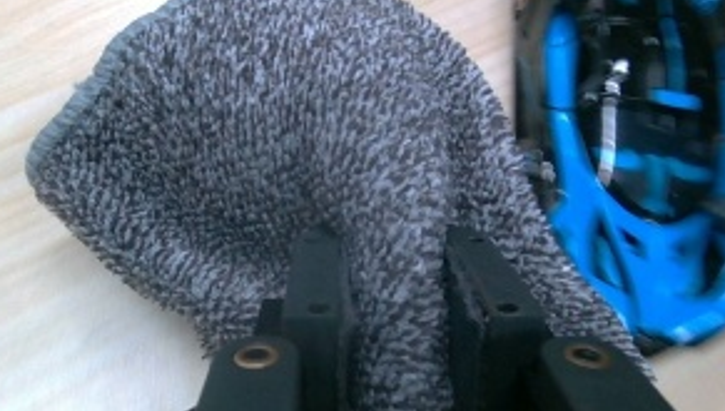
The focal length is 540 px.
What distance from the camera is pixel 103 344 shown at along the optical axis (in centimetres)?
13.4

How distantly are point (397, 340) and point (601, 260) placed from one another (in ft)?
0.266

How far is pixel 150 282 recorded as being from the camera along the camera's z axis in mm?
100

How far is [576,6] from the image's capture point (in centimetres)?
16.8

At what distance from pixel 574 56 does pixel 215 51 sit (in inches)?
4.28

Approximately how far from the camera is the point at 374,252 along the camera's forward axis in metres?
0.091

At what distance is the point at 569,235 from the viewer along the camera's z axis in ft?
0.456

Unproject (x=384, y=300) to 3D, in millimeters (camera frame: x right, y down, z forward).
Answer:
(4, 15, 87)

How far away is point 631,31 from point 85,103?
0.146 m

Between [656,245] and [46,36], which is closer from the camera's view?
[656,245]

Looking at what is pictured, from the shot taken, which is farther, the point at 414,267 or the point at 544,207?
the point at 544,207

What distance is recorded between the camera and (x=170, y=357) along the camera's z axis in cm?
13.5

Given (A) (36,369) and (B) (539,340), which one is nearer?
(B) (539,340)

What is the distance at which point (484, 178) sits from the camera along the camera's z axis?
0.350ft

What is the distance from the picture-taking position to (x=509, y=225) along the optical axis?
10.4 centimetres

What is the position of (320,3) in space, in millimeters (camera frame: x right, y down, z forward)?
(-8, -39, 108)

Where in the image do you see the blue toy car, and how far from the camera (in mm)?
[656, 150], 152 mm
